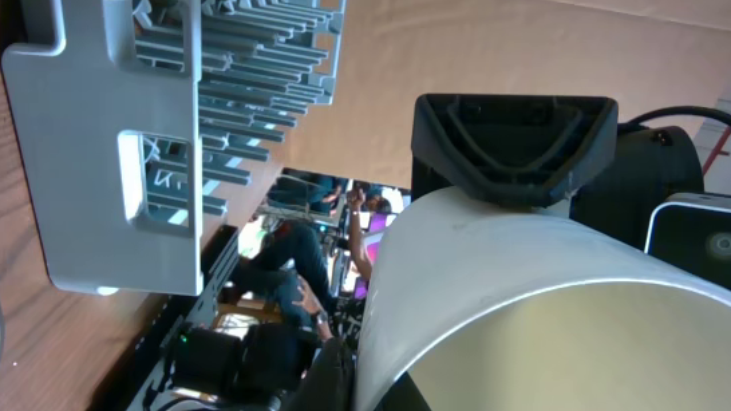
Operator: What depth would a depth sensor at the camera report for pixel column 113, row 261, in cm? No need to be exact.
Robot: Approximately 27cm
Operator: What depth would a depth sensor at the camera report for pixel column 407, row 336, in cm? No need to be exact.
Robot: Approximately 7cm
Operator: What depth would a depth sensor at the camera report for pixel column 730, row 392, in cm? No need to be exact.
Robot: Approximately 9cm
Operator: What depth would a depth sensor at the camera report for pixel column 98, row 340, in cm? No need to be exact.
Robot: Approximately 35cm
